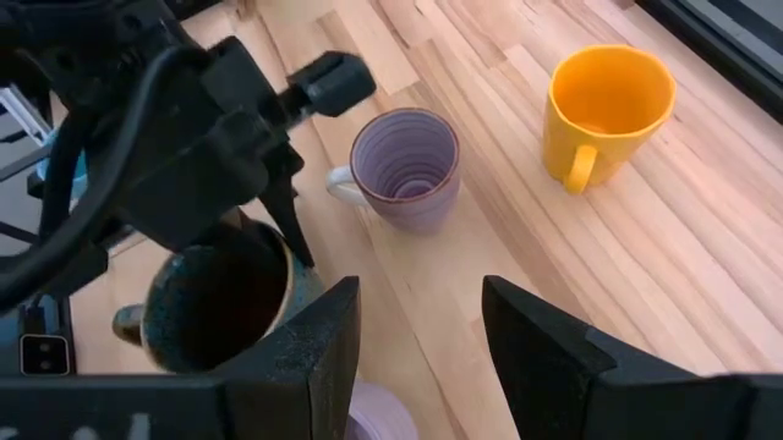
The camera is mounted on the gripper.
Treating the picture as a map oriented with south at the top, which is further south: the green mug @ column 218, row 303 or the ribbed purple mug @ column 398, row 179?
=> the ribbed purple mug
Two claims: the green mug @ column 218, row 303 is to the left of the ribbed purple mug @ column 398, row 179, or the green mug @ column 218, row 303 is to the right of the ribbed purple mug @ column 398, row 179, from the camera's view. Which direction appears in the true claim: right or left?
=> left
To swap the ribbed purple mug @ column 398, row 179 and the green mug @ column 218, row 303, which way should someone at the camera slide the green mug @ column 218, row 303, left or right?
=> right
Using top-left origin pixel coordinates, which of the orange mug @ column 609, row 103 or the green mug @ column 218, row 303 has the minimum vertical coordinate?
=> the orange mug
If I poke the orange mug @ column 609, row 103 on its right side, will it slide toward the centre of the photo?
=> yes
